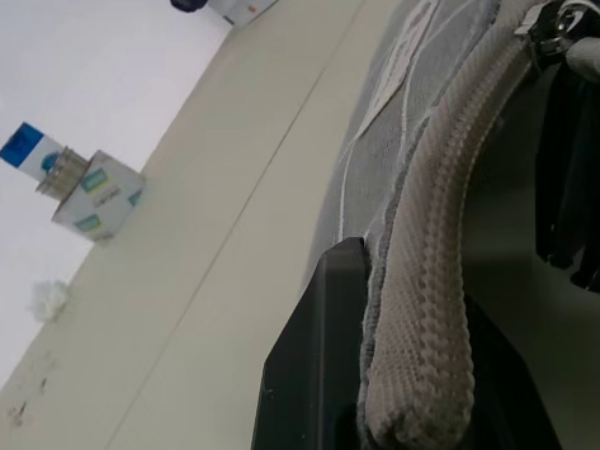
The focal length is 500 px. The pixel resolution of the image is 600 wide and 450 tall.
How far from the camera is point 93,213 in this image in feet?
1.796

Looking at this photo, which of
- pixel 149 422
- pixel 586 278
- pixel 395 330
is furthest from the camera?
pixel 149 422

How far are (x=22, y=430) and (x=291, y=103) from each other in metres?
0.359

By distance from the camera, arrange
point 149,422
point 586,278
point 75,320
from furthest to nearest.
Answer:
point 75,320, point 149,422, point 586,278

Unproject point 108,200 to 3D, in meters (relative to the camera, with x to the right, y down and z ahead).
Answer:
(-0.206, -0.026, 0.548)

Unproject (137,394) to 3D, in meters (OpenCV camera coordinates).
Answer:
(-0.092, 0.097, 0.290)

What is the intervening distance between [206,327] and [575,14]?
9.10 inches

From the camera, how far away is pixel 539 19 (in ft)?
0.253

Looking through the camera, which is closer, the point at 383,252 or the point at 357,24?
the point at 383,252

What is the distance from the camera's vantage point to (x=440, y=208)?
65mm

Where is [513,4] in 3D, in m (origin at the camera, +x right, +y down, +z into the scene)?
(0.038, -0.039, 0.085)

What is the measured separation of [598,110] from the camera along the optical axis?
7.6cm

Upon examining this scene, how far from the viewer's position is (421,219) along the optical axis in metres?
0.064

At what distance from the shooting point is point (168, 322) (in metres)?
0.312

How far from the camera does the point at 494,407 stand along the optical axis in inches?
2.24

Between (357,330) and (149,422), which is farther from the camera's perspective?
(149,422)

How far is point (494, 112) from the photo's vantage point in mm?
74

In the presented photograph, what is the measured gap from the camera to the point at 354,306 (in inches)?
2.64

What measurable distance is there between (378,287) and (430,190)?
1.5 centimetres

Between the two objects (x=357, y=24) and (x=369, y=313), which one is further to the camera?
(x=357, y=24)

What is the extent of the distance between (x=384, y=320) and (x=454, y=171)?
0.92 inches
